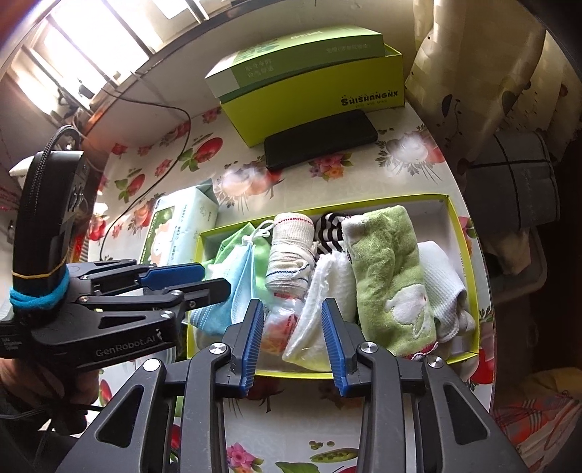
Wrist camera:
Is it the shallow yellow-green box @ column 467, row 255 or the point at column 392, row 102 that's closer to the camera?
shallow yellow-green box @ column 467, row 255
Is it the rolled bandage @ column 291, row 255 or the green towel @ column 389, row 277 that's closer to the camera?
green towel
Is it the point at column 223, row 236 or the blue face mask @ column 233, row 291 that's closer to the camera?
blue face mask @ column 233, row 291
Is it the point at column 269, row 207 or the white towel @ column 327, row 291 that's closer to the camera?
white towel @ column 327, row 291
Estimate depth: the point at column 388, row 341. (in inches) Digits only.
5.1
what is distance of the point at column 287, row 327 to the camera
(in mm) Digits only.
179
